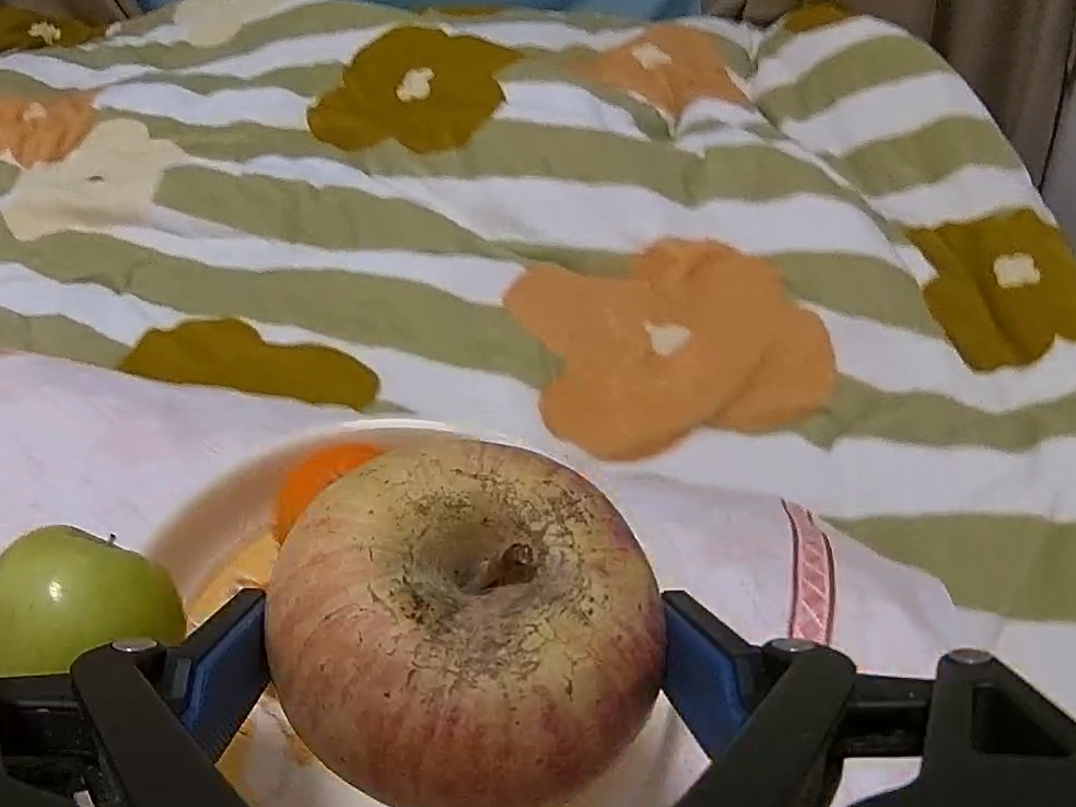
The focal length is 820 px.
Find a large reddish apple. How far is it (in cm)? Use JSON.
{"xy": [465, 630], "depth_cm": 11.0}
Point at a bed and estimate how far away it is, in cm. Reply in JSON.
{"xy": [446, 198], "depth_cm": 78.9}
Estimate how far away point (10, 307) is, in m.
0.787
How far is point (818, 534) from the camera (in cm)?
32.2
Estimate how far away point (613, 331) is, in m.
0.651
